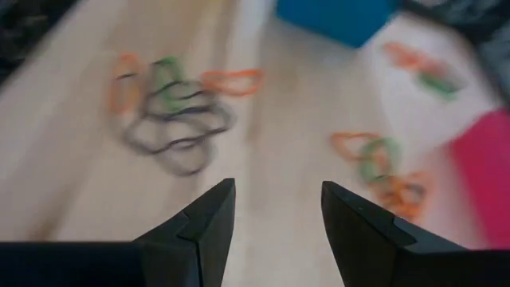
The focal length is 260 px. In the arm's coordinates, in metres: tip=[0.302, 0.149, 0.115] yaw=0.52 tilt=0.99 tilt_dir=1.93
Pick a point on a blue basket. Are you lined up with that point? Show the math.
Blue basket: pixel (347, 20)
Going straight down, the gripper lands at: (232, 253)
Offset right in the picture ~ 0.159 m
Offset up in the picture ~ 0.348 m
Picture right, in the arm's axes = (cos(yaw), sin(yaw)) = (cos(0.52), sin(0.52)) = (0.868, 0.497)
Picture up, in the arm's axes = (-sin(yaw), cos(yaw)) = (-0.497, 0.868)
Move = offset right * picture right + offset up * picture up = 0.159 * (0.868, 0.497) + 0.348 * (-0.497, 0.868) = (-0.035, 0.381) m
New position = tip + move = (0.302, 0.149) + (-0.035, 0.381) = (0.267, 0.530) m
Distance to move = sqrt((-0.035)**2 + 0.381**2) = 0.383 m
Lined up (within 0.02 m)? 0.383 >= 0.02, so no
